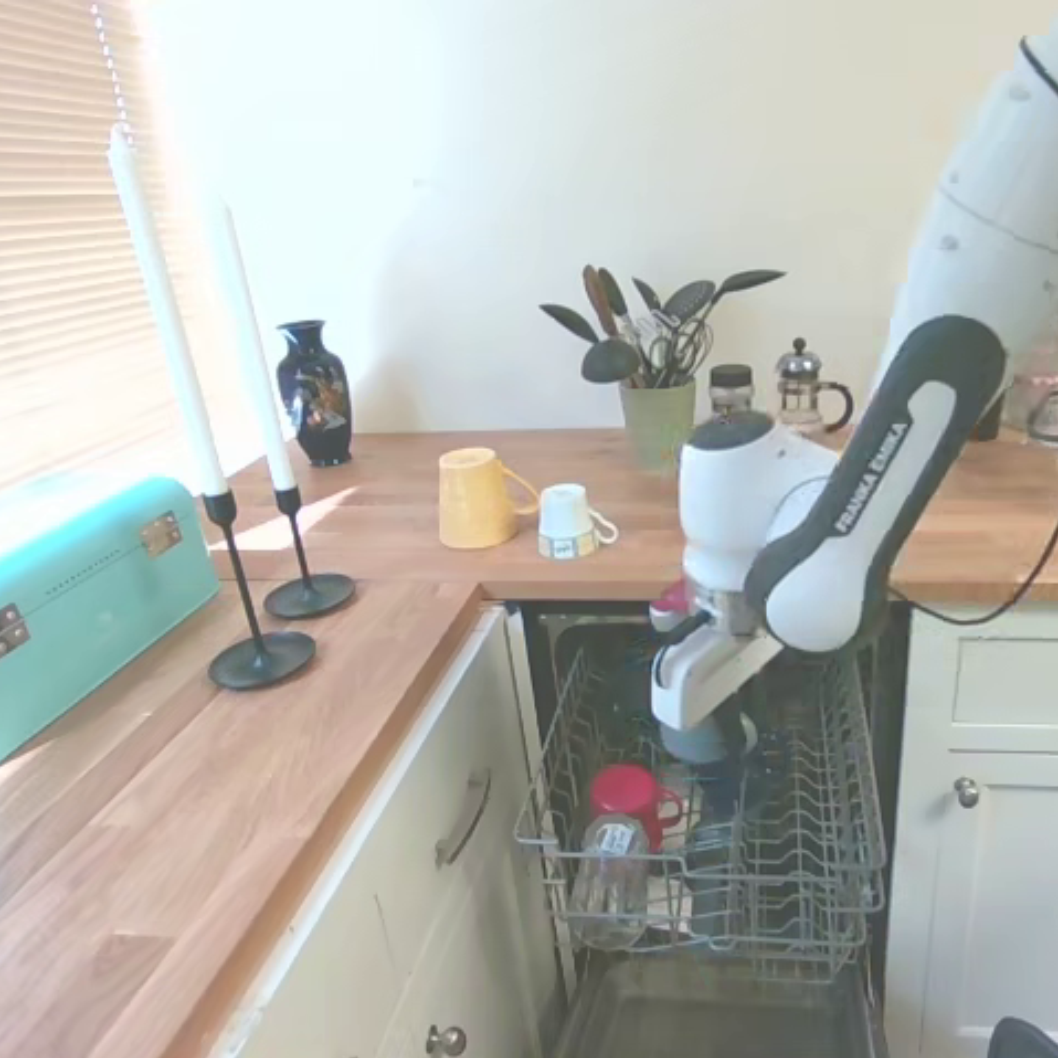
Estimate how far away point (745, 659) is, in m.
0.799
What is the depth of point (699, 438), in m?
0.699
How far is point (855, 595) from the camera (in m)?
0.599
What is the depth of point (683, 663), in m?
0.735
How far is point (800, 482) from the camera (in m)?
0.687
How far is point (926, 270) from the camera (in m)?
0.550
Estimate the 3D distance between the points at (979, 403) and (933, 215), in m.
0.124
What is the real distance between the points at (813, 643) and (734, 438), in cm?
16.8
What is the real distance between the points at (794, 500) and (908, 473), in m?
0.129
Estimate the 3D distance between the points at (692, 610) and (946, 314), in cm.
33.5
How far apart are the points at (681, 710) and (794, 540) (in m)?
0.209
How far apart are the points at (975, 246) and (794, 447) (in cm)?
20.5
